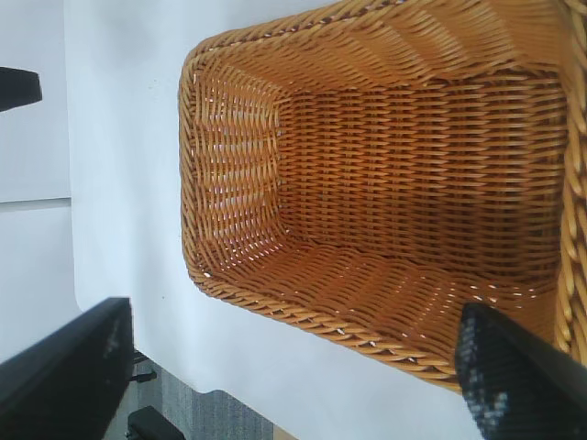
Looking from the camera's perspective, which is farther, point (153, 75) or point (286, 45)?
point (153, 75)

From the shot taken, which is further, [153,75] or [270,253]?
[153,75]

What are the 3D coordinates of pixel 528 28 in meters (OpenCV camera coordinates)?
(0.111, -0.086, 0.227)

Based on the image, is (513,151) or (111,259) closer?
(513,151)

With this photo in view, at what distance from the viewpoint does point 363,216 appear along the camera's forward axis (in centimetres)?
34.4

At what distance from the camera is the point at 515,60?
26.2cm

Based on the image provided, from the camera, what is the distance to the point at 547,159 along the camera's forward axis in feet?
0.86

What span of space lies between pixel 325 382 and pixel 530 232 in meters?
0.21

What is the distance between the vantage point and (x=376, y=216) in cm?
33.7

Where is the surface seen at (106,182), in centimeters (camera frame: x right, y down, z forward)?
(-25.2, -3.5, 62.9)

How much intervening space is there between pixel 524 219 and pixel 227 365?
1.081 feet

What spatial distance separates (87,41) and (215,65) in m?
0.38

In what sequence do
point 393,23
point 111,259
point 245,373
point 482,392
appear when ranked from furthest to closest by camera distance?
1. point 111,259
2. point 245,373
3. point 393,23
4. point 482,392

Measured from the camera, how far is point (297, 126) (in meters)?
0.38

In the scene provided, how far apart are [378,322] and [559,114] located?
0.491 ft

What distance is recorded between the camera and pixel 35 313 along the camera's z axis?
2.384ft

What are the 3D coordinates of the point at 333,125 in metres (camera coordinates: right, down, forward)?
(0.028, -0.064, 0.357)

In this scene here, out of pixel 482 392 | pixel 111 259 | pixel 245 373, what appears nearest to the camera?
pixel 482 392

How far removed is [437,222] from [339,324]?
9.7 cm

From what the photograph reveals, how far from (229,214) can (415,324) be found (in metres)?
0.18

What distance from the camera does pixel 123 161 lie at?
1.948 feet

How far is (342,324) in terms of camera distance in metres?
0.27

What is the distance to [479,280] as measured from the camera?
11.35 inches
